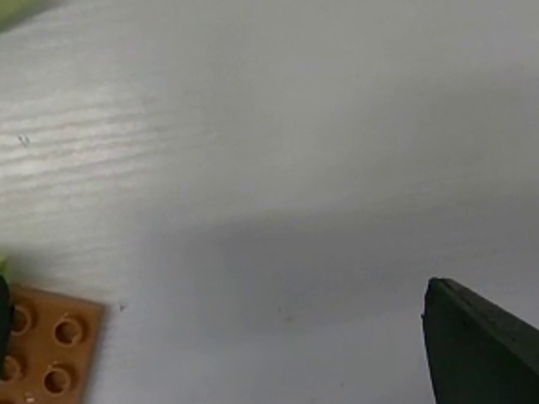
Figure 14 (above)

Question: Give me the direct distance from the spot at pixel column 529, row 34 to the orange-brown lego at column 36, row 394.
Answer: 19.3 centimeters or so.

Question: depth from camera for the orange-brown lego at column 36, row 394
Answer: About 22.5 centimeters from the camera.

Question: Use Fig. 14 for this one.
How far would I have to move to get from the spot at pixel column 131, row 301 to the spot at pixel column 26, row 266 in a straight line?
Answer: Roughly 3.6 centimeters.

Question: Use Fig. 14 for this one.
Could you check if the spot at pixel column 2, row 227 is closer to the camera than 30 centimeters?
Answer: Yes.

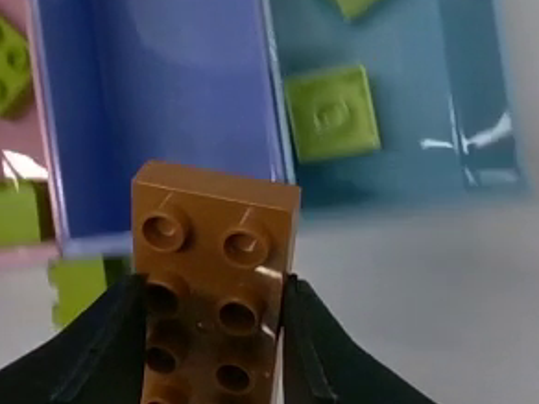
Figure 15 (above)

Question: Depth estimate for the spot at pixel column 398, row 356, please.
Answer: Roughly 29.9 centimeters.

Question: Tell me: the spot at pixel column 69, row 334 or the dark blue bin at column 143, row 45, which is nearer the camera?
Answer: Going with the spot at pixel column 69, row 334.

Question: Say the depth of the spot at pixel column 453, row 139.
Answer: 29.5 centimeters or so.

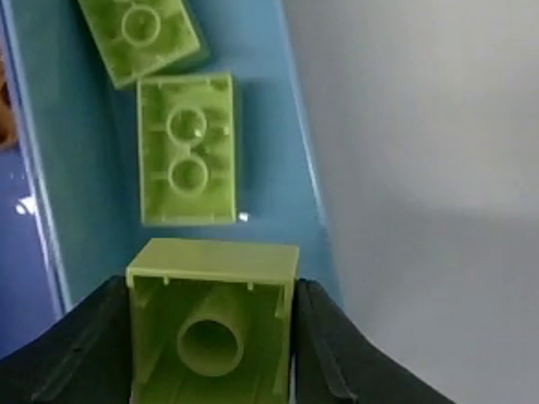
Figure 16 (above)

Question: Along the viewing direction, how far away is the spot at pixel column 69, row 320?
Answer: 11.4 centimeters from the camera.

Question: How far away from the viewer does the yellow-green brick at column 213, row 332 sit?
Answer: Around 13.7 centimeters.

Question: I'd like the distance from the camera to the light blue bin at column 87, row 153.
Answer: 22.4 centimeters from the camera.

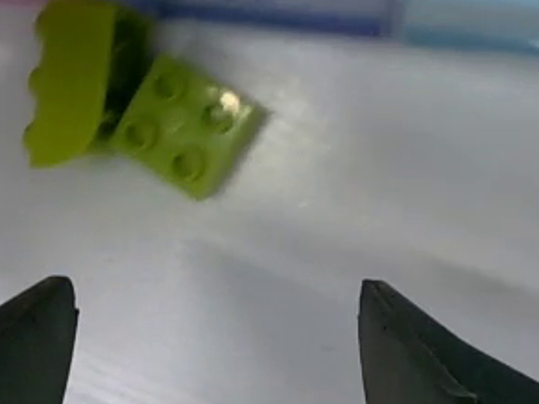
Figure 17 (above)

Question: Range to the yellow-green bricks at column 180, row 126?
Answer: Roughly 20.3 centimeters.

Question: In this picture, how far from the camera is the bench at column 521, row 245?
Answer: Maybe 21.0 centimeters.

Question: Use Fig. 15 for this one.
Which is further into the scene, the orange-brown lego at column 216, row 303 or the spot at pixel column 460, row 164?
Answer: That's the spot at pixel column 460, row 164.

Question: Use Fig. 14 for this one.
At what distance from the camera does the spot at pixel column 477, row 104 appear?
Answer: 23.4 centimeters or so.

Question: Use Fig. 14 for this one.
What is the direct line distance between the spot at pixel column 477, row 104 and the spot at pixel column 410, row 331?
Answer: Somewhere around 7.6 centimeters.

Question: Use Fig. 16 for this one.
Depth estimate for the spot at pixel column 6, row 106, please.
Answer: Roughly 24.7 centimeters from the viewpoint.

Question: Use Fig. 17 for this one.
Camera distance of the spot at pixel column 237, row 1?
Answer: Roughly 18.1 centimeters.

